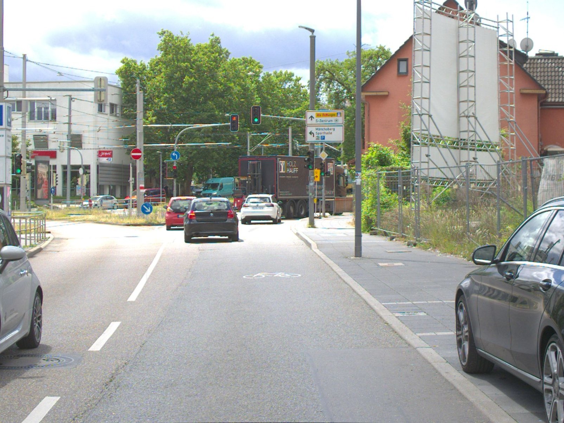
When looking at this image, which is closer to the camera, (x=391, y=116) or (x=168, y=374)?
(x=168, y=374)

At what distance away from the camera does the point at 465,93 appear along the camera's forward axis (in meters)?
40.6

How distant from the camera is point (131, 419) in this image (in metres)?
8.57

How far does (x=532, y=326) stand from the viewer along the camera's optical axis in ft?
26.0

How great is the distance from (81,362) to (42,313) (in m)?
0.79

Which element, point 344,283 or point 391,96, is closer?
point 344,283

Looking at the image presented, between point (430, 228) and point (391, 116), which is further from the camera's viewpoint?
point (391, 116)

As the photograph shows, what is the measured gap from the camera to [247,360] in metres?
11.5

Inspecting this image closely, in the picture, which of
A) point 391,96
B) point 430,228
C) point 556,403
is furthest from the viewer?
point 391,96

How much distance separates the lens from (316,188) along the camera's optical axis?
7250 centimetres

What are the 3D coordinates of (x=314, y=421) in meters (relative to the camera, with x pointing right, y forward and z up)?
(0.23, 8.38, -1.44)

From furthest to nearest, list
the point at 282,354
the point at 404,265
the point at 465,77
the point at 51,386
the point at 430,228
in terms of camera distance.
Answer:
the point at 465,77, the point at 430,228, the point at 404,265, the point at 282,354, the point at 51,386

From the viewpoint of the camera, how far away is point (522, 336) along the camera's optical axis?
8111 mm

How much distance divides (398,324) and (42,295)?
4.41m

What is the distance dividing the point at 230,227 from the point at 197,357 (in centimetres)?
2538

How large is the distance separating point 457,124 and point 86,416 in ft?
107

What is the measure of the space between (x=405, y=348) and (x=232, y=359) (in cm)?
175

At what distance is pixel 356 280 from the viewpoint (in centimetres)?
2136

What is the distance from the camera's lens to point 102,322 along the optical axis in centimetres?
1577

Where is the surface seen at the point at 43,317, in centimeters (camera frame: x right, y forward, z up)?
(-242, 1220, -107)

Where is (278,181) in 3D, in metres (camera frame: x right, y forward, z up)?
(-0.18, 69.58, 1.75)

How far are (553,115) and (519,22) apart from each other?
24.9m

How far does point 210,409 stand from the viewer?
348 inches
